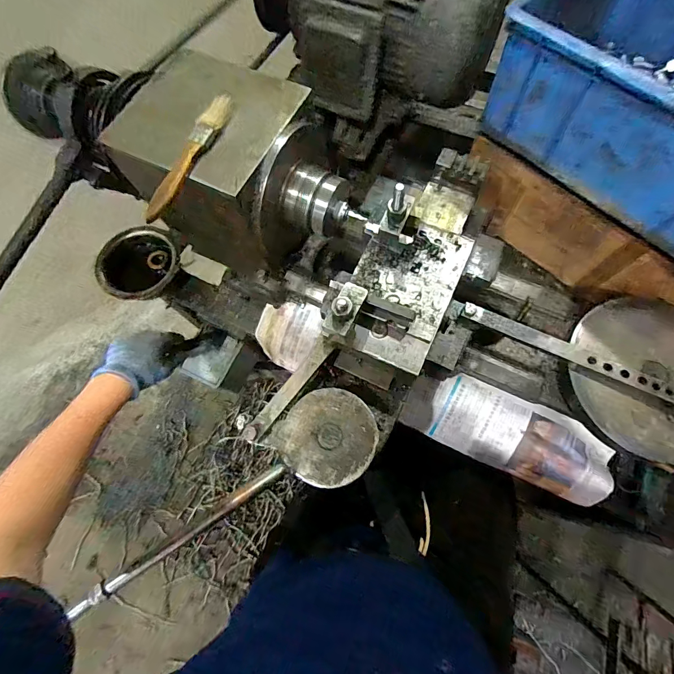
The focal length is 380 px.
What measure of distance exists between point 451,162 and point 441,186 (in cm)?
3.3

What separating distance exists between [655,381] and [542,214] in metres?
0.274

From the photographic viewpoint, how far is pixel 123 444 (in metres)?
1.284

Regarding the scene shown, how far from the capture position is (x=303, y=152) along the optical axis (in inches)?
26.35

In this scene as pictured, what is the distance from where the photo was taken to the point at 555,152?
45.8cm

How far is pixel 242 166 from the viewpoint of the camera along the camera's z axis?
37.2 cm

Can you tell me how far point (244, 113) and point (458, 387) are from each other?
0.427 metres

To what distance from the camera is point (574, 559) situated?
110.9 centimetres

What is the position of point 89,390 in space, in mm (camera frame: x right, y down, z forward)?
(-294, 63, 458)

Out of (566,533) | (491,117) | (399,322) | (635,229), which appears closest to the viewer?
(399,322)

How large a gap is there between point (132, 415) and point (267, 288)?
1055 millimetres

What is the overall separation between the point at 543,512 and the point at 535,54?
1198 mm

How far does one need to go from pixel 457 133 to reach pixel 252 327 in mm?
582

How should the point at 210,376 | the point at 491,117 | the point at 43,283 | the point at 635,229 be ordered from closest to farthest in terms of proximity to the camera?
1. the point at 635,229
2. the point at 491,117
3. the point at 210,376
4. the point at 43,283

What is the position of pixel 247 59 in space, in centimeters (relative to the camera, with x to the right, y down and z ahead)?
(-14.4, -44.9, 59.8)

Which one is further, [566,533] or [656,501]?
[566,533]

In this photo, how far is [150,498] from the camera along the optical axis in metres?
1.237

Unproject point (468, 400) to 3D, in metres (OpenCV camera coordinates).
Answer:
(0.185, 0.089, 0.523)

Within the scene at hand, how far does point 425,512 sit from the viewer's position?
52.5cm

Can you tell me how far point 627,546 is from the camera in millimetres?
1099

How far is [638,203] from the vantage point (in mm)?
415

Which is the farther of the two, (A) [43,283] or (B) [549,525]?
(A) [43,283]

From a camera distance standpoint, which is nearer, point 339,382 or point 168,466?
point 339,382
